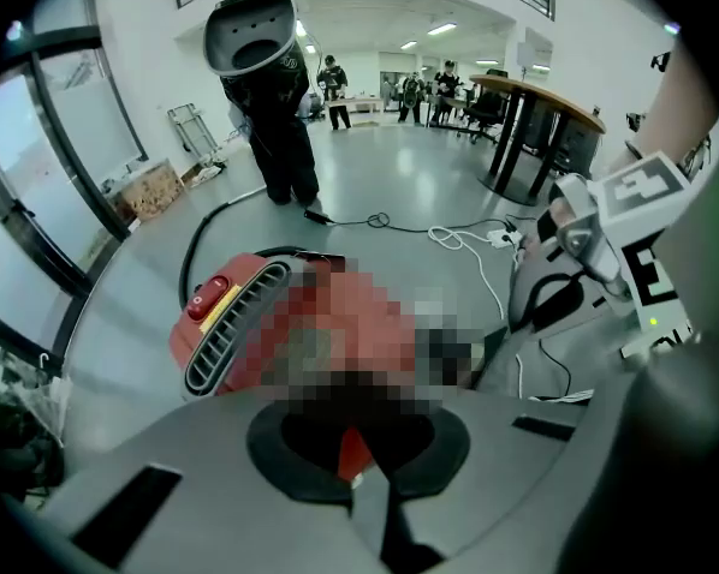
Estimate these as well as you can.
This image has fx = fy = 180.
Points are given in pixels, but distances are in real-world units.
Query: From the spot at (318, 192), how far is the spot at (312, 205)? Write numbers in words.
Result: Ten centimetres.
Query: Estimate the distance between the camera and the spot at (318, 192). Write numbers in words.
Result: One hundred centimetres.
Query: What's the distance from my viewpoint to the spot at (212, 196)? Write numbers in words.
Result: One hundred twenty-three centimetres.
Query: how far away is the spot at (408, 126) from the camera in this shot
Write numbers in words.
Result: Two hundred twenty-four centimetres.
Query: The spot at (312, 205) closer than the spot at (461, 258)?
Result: No.
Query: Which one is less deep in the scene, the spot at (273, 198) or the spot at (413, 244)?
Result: The spot at (413, 244).
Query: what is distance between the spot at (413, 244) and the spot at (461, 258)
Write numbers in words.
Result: Twenty-two centimetres.
